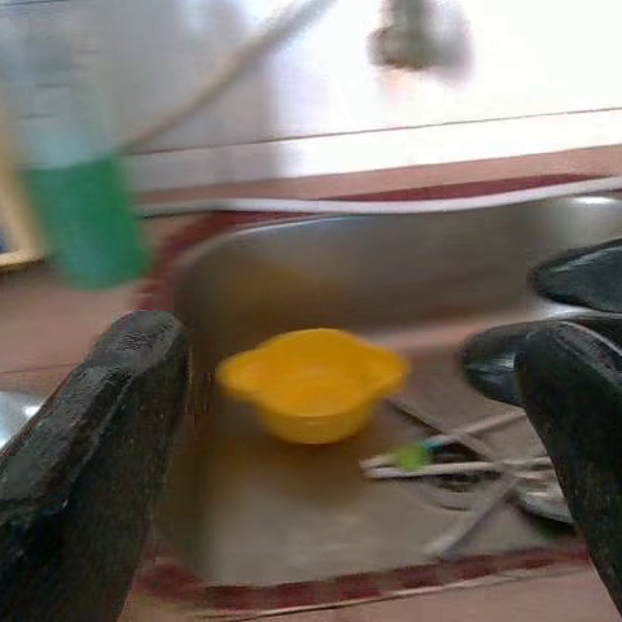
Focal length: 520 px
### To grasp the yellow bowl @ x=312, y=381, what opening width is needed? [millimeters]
about 109 mm

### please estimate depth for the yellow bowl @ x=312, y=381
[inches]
about 17.2 in

